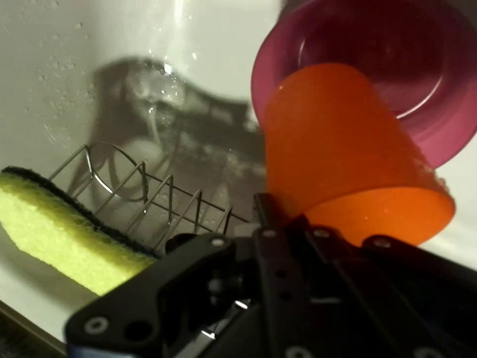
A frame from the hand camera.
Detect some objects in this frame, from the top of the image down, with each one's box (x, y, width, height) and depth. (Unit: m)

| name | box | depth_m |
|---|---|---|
| orange plastic cup | [263, 64, 192, 182] | 0.143 |
| metal wire rack | [48, 141, 199, 111] | 0.241 |

